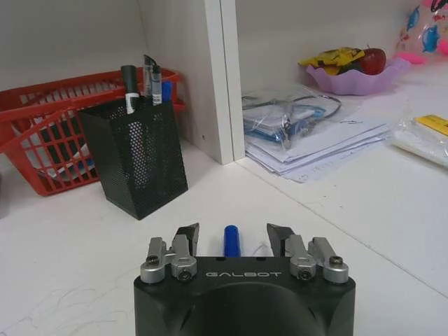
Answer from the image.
Am I right that the pen cup is wider than 20 cm? Yes or no?

no

Distance, the blue-capped pen to the pen cup?

approximately 11.8 cm

Before I go further, how long is the pen cup?

approximately 13.1 cm

Depth-wise, the pen cup or the blue-capped pen: which comes first?

the blue-capped pen

